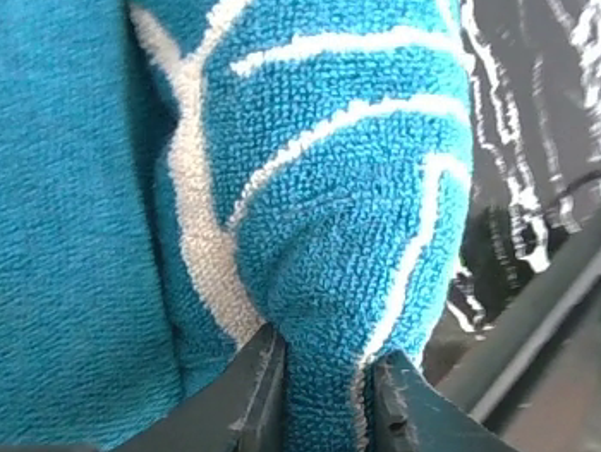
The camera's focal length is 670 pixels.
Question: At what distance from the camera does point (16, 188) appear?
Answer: 131 mm.

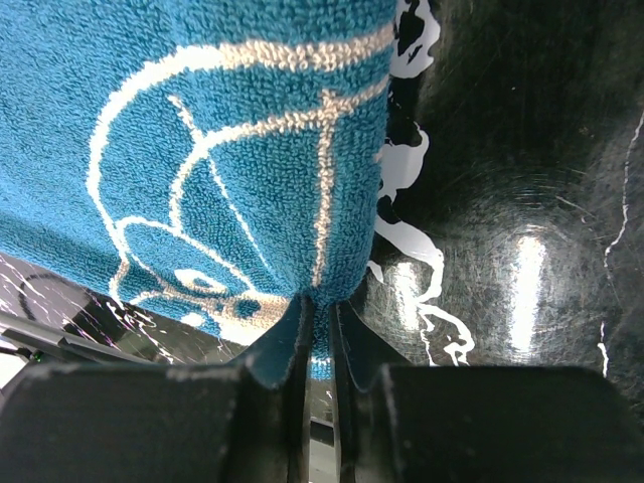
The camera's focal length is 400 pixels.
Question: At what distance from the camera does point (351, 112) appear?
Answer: 88 mm.

